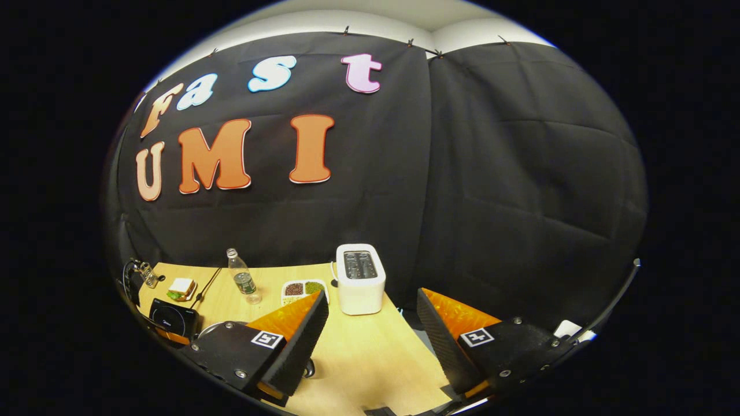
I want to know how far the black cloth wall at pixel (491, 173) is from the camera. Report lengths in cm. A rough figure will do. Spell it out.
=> fifty-seven centimetres
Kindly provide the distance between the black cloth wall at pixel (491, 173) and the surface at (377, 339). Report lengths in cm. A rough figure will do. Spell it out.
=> seventy centimetres
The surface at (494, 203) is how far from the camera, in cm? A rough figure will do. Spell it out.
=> fifty-seven centimetres
